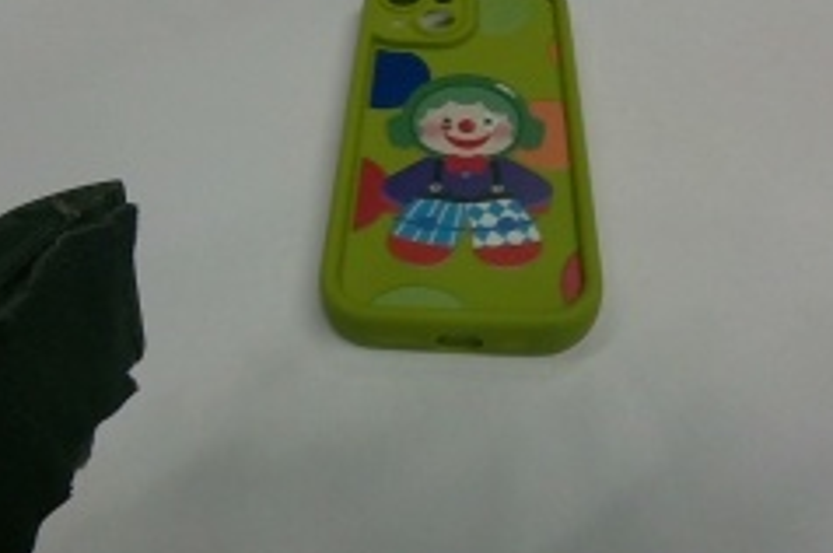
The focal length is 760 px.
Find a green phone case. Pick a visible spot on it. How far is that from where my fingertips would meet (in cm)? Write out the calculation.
Where the fingertips would meet: at (505, 236), depth ≈ 11.4 cm
Green phone case: at (463, 253), depth ≈ 20.8 cm
Ahead = object depth - fingertip depth = 20.8 - 11.4 = 9.4 cm
Right of the fingertips ≈ -0.3 cm
Down from the fingertips ≈ 1.1 cm
Distance = sqrt(ahead^2 + right^2 + down^2) = sqrt(9.4^2 + (-0.3)^2 + 1.1^2) = 9.5 cm
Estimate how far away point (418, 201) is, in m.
0.22
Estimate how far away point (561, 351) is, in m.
0.20
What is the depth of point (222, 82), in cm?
26.9
